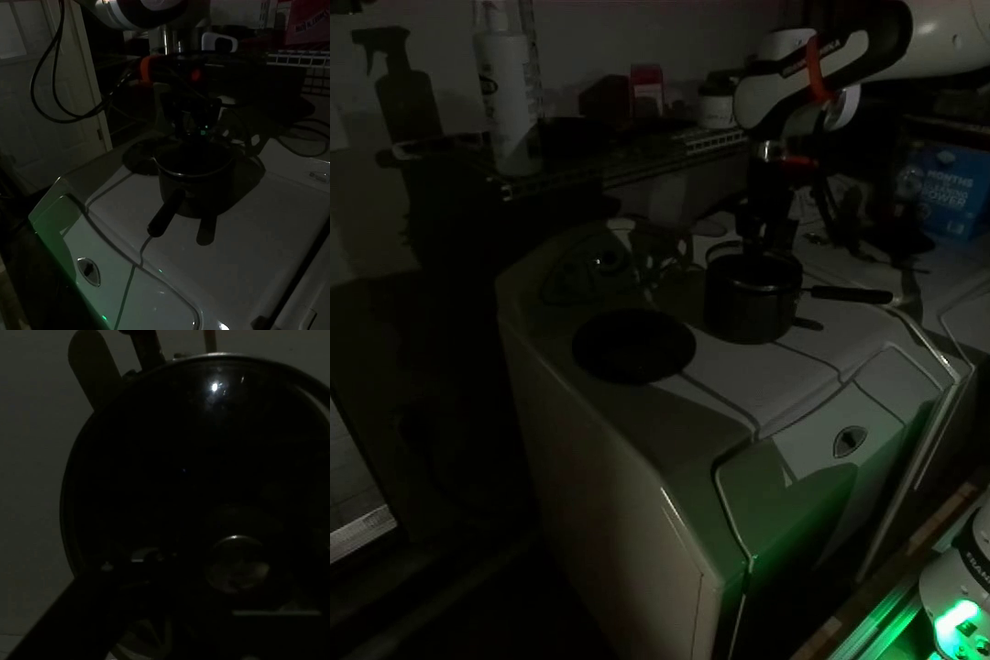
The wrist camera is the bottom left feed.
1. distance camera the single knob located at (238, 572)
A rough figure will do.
Close to 148 millimetres.
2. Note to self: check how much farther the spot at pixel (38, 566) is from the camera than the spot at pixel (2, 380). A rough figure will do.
That's about 64 millimetres.
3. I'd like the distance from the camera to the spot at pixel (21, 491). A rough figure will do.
The camera is 343 millimetres from the spot at pixel (21, 491).
